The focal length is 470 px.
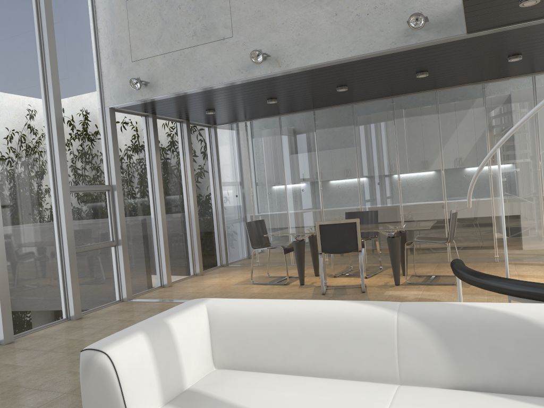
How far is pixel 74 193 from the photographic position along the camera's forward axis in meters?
5.95

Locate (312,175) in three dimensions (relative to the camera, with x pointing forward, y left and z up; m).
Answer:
(8.19, -0.70, 0.49)

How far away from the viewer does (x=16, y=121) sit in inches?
208

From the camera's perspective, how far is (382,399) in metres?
2.04

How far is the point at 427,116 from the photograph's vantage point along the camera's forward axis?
7.38 metres

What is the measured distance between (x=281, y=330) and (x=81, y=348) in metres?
2.86

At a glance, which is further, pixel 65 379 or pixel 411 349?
pixel 65 379

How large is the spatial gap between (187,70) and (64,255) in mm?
2718

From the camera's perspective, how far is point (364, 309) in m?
2.35

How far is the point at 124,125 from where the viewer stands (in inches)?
270

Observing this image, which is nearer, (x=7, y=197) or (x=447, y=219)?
(x=7, y=197)

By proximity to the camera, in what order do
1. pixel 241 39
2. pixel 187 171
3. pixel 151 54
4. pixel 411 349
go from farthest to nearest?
pixel 187 171 > pixel 151 54 > pixel 241 39 > pixel 411 349

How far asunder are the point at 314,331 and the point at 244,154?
654 centimetres

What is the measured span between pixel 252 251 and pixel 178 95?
361 centimetres

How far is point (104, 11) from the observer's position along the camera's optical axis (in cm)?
639

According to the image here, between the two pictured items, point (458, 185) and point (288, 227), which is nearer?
point (458, 185)

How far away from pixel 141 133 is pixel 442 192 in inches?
187

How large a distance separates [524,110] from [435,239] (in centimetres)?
243

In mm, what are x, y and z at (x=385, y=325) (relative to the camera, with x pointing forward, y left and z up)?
(2259, -544, -585)

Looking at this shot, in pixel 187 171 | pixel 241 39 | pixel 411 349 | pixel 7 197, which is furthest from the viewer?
pixel 187 171

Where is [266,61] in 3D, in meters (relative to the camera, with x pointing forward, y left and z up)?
(5.45, 0.06, 1.64)

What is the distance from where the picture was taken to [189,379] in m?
2.42

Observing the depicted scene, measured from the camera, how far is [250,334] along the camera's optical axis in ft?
8.33
